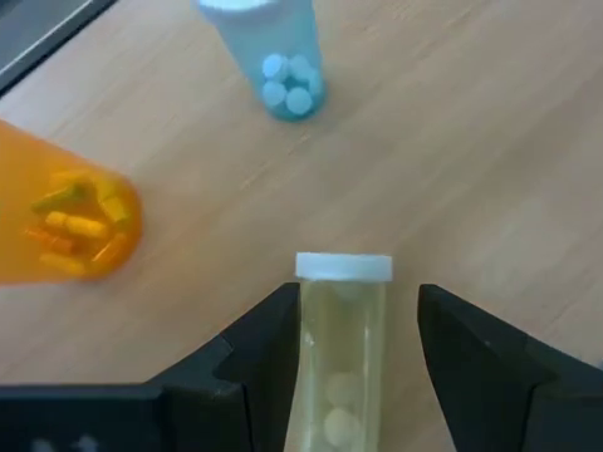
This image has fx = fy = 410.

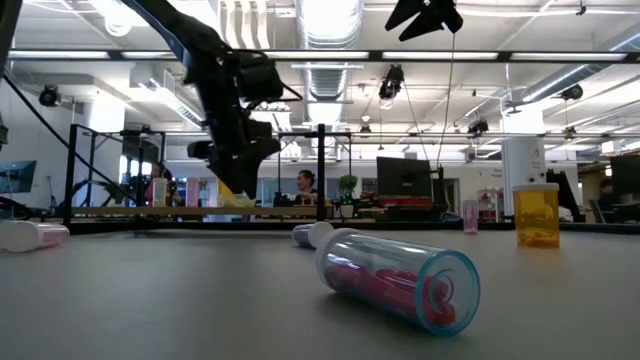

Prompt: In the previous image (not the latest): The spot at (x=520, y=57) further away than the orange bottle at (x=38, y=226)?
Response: Yes

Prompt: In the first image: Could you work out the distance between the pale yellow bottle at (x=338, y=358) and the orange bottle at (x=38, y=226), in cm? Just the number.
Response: 8.8

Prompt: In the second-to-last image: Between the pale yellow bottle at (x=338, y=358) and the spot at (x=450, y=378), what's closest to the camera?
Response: spot at (x=450, y=378)

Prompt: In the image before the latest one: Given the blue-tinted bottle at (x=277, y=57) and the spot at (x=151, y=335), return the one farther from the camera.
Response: spot at (x=151, y=335)

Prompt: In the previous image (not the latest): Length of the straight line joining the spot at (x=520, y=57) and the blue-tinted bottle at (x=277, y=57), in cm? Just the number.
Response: 8.1

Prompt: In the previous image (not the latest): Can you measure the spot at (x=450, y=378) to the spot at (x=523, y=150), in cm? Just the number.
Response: 7.9

